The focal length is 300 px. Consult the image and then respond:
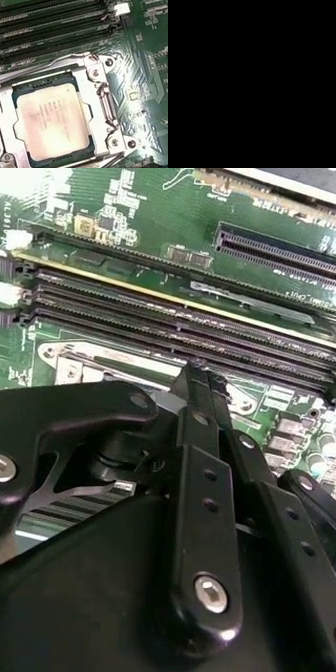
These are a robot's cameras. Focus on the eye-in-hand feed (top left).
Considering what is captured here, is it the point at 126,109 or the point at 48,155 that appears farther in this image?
the point at 126,109

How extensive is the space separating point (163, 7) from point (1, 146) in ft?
0.477

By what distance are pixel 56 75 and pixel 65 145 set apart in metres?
0.045

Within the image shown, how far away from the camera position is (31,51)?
0.193 m

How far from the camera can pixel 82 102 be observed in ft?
0.635

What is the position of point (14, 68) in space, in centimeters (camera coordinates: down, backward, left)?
(-1.0, -19.2, 4.5)

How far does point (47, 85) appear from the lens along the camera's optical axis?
191 mm

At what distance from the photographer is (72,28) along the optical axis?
0.201 m

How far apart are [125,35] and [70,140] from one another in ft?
0.265

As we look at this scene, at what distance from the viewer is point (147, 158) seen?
20.6 centimetres

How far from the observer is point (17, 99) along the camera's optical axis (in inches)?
7.26

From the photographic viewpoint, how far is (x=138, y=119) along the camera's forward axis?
8.15 inches

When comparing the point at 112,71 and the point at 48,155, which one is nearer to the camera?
the point at 48,155

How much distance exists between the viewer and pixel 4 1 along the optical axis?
196 millimetres

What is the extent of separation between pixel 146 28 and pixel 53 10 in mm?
65

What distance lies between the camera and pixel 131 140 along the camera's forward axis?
0.205 metres

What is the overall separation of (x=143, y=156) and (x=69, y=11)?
0.352ft

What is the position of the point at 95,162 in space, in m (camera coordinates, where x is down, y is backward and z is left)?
(0.051, -0.196, -0.007)

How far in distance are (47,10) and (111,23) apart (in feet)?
0.142

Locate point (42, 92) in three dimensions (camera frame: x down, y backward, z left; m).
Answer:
(0.005, -0.188, 0.026)
